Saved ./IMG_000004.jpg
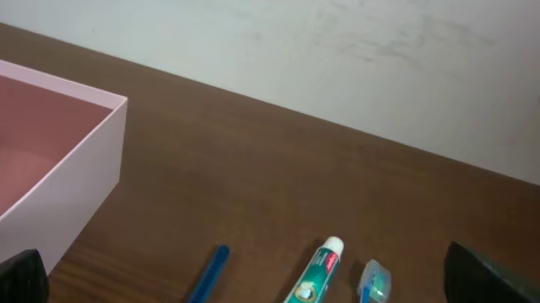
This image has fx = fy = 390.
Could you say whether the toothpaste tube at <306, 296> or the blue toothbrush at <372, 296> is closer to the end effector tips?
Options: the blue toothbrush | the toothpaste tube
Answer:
the toothpaste tube
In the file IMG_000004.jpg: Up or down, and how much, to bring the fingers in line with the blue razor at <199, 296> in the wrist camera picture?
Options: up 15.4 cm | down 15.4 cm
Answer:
down 15.4 cm
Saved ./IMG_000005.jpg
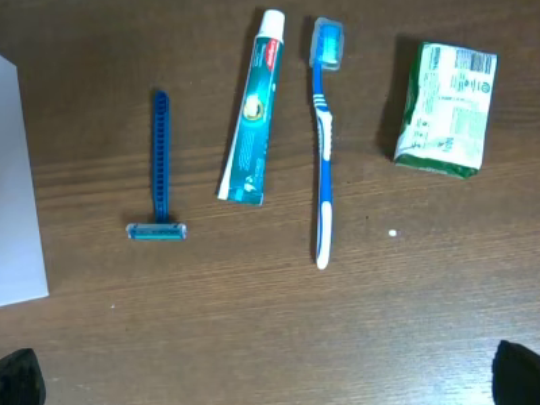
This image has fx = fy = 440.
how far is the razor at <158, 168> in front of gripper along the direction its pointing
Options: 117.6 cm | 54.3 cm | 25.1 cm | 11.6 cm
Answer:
25.1 cm
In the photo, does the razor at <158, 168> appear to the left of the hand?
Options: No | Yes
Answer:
Yes
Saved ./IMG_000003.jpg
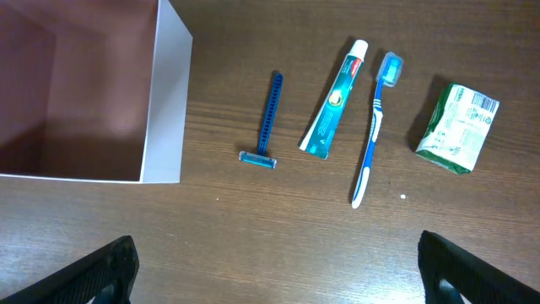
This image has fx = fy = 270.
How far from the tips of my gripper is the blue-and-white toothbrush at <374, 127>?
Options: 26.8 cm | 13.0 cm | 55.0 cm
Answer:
26.8 cm
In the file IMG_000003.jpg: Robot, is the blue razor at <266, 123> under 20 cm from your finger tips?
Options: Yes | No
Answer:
No
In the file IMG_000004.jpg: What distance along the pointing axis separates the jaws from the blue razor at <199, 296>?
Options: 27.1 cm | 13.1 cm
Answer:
13.1 cm
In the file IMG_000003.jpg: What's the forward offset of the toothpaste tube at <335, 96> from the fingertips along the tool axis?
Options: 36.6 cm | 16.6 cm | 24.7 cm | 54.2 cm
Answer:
24.7 cm
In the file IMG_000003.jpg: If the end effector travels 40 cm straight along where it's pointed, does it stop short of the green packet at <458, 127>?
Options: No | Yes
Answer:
No
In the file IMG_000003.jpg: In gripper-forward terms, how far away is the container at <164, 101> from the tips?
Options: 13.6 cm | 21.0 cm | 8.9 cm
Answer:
21.0 cm
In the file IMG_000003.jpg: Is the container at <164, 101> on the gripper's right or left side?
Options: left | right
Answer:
left
